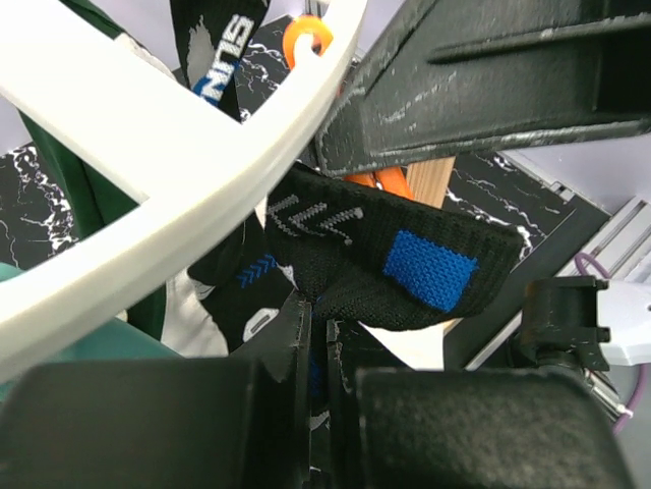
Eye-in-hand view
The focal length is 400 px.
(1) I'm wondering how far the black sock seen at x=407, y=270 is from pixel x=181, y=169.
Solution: 61 millimeters
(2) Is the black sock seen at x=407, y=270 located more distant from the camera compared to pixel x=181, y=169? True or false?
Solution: true
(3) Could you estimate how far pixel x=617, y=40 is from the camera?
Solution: 87 millimeters
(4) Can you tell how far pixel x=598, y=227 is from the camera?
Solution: 568 millimeters
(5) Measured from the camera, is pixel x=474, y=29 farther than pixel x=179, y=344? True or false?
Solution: false
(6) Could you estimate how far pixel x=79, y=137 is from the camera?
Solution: 67 millimeters
